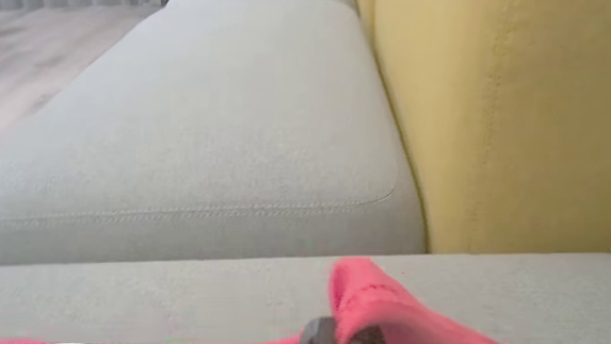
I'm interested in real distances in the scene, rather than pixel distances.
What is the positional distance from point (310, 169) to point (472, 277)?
0.877ft

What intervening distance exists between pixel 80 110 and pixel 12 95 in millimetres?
1530

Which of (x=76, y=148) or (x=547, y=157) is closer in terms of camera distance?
(x=547, y=157)

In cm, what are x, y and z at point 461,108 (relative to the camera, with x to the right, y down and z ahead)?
(14.6, -5.9, 51.0)

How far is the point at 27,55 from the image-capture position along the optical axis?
8.536 ft

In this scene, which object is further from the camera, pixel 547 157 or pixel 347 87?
pixel 347 87

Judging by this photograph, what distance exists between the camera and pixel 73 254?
57.3 cm

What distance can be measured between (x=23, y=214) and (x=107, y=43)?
2323 mm

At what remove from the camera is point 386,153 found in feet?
2.190

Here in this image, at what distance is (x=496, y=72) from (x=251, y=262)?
0.856 feet

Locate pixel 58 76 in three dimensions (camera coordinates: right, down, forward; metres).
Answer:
(-0.992, -0.371, 2.296)

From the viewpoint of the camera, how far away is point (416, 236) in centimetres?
60.5

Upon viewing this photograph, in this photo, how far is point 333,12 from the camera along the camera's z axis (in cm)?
137.3

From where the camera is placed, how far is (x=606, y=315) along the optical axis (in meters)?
0.333

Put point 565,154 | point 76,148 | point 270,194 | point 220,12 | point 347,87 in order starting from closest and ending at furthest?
point 565,154 → point 270,194 → point 76,148 → point 347,87 → point 220,12

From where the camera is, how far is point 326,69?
3.042 feet

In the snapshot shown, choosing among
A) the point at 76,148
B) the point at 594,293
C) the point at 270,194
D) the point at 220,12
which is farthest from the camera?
the point at 220,12

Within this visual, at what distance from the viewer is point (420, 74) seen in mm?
688

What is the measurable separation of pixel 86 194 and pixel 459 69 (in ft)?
1.337

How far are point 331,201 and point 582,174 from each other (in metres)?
0.249

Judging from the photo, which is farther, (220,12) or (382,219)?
(220,12)

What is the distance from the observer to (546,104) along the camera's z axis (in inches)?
17.85

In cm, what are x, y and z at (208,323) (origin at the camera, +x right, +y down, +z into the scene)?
(-6.5, 10.0, 34.2)
